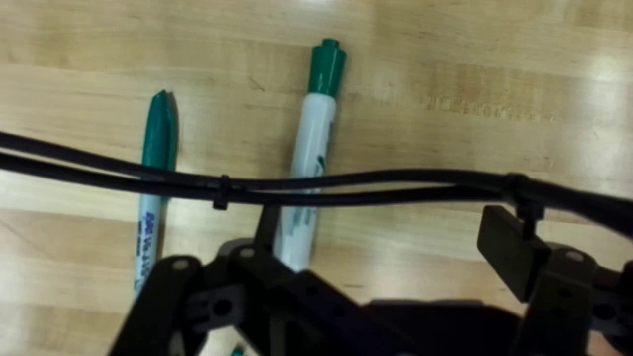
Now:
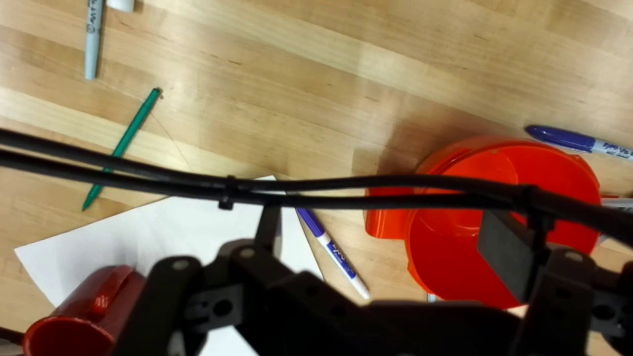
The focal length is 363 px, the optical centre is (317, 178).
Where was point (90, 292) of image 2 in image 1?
out of view
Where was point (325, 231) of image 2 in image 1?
out of view
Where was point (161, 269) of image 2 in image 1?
on the gripper
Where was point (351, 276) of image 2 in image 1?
out of view
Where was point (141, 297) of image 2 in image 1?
on the gripper
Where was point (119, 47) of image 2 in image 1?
hidden
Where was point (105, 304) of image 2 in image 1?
out of view
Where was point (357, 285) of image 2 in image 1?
out of view
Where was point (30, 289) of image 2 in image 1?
out of view
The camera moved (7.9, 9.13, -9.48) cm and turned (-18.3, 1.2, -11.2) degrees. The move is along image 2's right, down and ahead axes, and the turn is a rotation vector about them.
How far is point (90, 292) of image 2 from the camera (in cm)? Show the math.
Same point in image 1: out of view, so can't triangulate
Depth ≈ 32.9 cm
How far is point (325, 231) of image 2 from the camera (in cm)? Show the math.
Same point in image 1: out of view, so can't triangulate
Depth ≈ 36.2 cm
